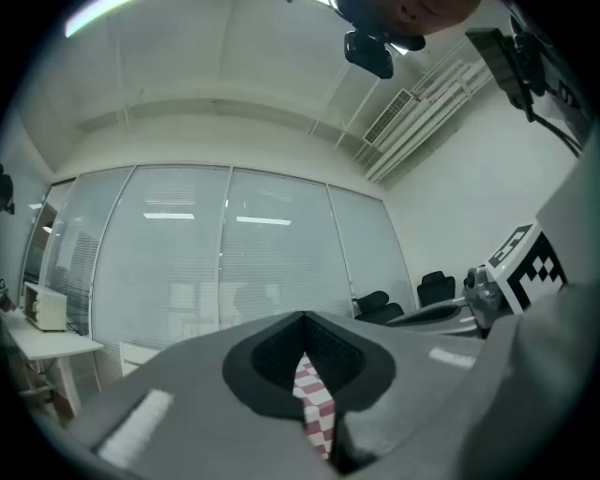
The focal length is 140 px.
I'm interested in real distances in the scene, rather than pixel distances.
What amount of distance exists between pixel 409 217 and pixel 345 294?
1595 millimetres

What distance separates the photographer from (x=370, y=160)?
2.10 metres

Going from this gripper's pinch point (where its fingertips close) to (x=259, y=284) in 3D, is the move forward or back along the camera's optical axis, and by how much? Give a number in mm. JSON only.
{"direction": "forward", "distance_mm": 810}

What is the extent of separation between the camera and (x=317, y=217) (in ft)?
4.38

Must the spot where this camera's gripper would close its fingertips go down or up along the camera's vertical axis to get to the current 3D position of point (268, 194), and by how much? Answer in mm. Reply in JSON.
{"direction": "up", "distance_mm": 465}

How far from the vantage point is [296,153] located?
5.295ft

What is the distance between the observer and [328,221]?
1.37m

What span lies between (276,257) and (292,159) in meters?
1.19

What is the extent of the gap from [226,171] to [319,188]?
0.97 m

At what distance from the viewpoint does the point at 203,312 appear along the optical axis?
718mm

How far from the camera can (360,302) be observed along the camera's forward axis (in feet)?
3.14

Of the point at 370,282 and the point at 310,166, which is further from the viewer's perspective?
the point at 310,166

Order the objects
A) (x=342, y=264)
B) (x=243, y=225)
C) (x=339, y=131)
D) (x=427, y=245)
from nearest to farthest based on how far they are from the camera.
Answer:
(x=243, y=225), (x=342, y=264), (x=427, y=245), (x=339, y=131)

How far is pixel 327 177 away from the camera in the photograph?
1.65 meters

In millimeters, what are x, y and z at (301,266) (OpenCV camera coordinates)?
(12, 208, 1084)

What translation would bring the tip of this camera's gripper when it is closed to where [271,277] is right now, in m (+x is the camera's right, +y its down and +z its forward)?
(-0.208, 0.208, 0.860)

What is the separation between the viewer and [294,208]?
4.177ft

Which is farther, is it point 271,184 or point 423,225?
point 423,225

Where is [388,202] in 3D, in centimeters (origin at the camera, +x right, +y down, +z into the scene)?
(144.5, -60.6, 204.4)

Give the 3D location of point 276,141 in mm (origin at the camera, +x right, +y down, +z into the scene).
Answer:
(-299, -1254, 1562)

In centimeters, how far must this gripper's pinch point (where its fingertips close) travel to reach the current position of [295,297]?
93.9

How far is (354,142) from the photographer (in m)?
2.05

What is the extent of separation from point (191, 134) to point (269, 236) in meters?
1.53

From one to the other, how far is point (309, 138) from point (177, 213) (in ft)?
6.57

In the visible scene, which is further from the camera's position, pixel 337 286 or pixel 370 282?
pixel 370 282

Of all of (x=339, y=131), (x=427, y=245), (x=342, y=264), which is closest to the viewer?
(x=342, y=264)

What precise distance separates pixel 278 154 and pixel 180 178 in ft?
3.48
